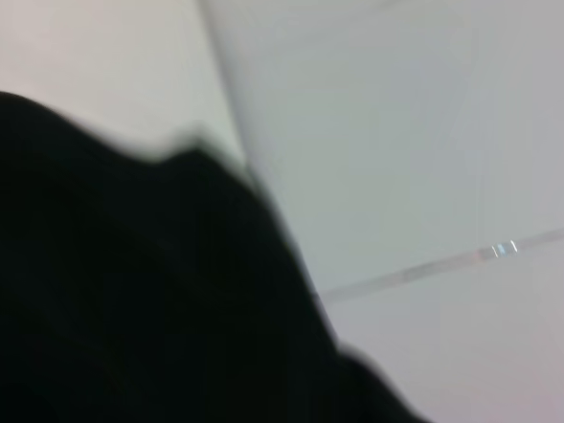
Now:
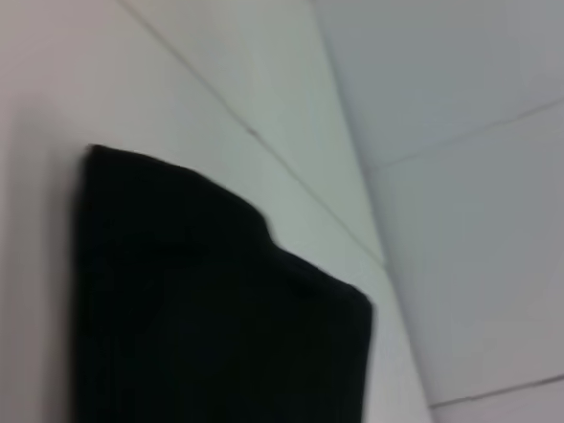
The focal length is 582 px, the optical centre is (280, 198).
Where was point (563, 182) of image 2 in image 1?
[407, 78]
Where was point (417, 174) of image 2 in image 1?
[258, 77]
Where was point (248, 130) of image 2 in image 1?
out of view
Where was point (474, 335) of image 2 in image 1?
[321, 248]
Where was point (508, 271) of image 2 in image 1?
[354, 179]
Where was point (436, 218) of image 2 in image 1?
[280, 126]
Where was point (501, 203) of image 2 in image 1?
[345, 105]
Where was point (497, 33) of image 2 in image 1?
out of view
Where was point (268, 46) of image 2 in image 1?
out of view
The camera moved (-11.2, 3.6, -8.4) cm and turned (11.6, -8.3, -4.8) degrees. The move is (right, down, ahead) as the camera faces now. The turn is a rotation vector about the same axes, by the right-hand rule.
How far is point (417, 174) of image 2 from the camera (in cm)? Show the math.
Same point in image 1: (258, 77)
Lens distortion: small
With the camera's turn undone = (258, 77) rotated by (-11.6, 8.3, 4.8) degrees = (347, 198)
Parallax in x = 347 - 417 = -70 px
Pixels from centre = 347 - 280 = 67 px
Depth = (focal length * move right - pixels from centre * move ahead) / parallax = (582 * (-11.2) - 67 * (-8.4)) / (-70) = (-6518.4 - (-562.8)) / (-70) = -5955.6 / (-70) = 85.1 cm
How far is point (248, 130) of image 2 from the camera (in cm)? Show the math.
Same point in image 1: out of view, so can't triangulate
Depth ≈ 44.7 cm
